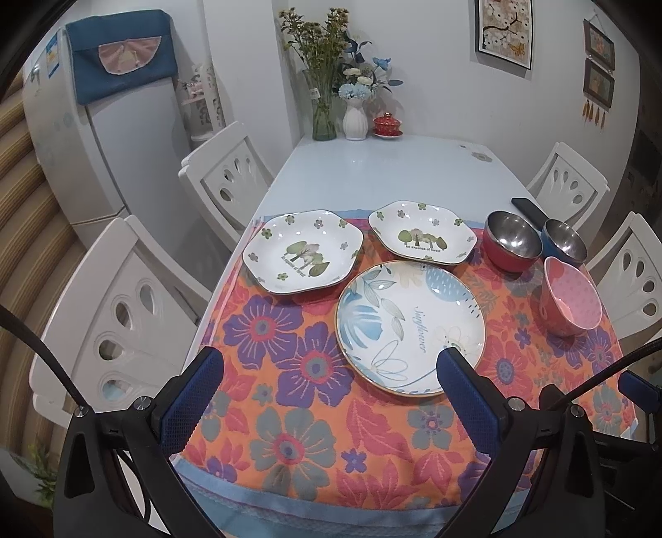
Prompt: For this image, determine the depth of the red lidded cup @ (387, 124). Use cm.
Response: 78.5

Prompt: How far is the round blue-leaf plate @ (410, 327) from where the picture was taken (cm)?
Response: 31.7

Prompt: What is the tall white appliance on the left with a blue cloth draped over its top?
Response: A refrigerator

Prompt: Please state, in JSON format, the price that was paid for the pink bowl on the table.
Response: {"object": "pink bowl", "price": null, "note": "The price cannot be determined from the photo."}

Prompt: How far is the white table @ (372, 174) from me, looking through this camera (cm)?
Response: 63.5

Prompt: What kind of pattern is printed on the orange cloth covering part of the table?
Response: A floral pattern

Prompt: i need the depth for the flowered cloth @ (290, 414)
Use cm.
Response: 25.9

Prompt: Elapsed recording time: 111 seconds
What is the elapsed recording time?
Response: 111 seconds

